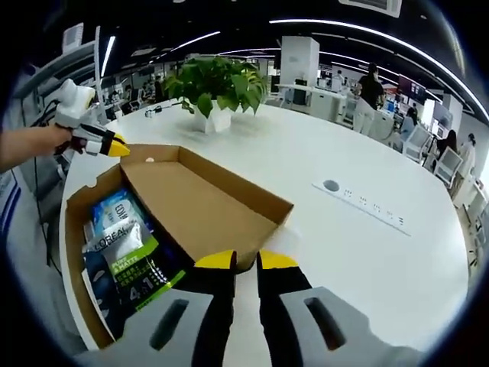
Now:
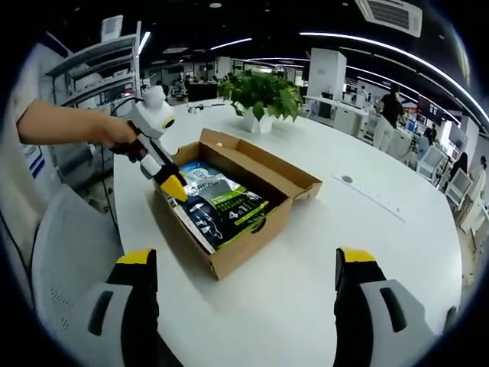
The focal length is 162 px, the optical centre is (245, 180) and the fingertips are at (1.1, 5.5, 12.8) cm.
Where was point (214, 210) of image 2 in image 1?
[113, 285]
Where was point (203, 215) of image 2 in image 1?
[102, 291]
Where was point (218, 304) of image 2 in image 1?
out of view
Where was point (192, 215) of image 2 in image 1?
[94, 287]
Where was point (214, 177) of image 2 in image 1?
[128, 220]
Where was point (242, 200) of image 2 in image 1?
[149, 267]
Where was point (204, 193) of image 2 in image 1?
[108, 251]
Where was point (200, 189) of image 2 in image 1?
[107, 243]
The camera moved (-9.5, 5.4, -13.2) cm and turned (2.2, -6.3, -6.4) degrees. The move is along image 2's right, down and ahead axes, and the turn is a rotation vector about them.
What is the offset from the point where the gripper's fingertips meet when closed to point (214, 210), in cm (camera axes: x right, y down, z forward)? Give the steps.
In image 1: (113, 285)
Lens distortion: too large to triangulate
Depth by eye ≈ 24.6 cm
Right of the camera ≈ -4.9 cm
Down from the camera ≈ 4.7 cm
Offset = (right, down, depth) − fingertips = (-4.9, 4.7, 24.6) − (1.1, 5.5, 12.8) = (-6.0, -0.8, 11.8) cm
If I closed now, would that point be between the fingertips? no
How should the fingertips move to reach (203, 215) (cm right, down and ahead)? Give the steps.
In image 1: (102, 291)
Lens distortion: too large to triangulate
Depth by eye ≈ 23.7 cm
Right of the camera ≈ -6.4 cm
Down from the camera ≈ 5.2 cm
Offset = (right, down, depth) − fingertips = (-6.4, 5.2, 23.7) − (1.1, 5.5, 12.8) = (-7.5, -0.3, 10.9) cm
If I closed now, would that point be between the fingertips? no
